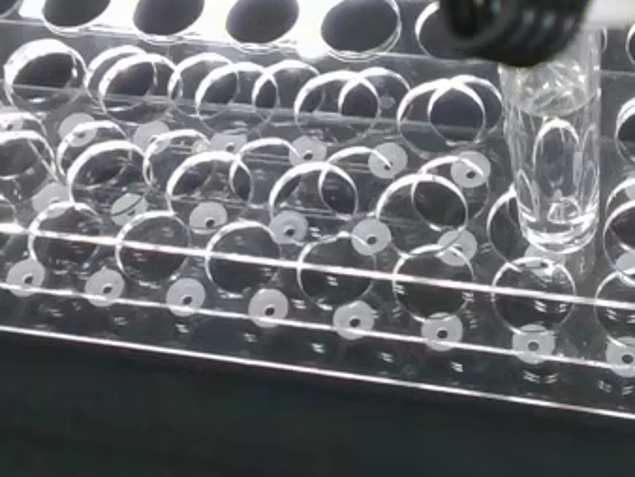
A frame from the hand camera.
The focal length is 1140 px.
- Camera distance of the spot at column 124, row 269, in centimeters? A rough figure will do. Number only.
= 31
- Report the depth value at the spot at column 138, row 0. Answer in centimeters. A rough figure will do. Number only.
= 30
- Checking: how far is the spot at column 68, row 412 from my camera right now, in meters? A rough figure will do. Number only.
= 0.31
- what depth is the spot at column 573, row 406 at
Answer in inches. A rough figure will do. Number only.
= 11
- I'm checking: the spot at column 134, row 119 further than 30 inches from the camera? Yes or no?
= no
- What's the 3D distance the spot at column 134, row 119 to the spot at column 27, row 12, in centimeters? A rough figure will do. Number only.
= 5
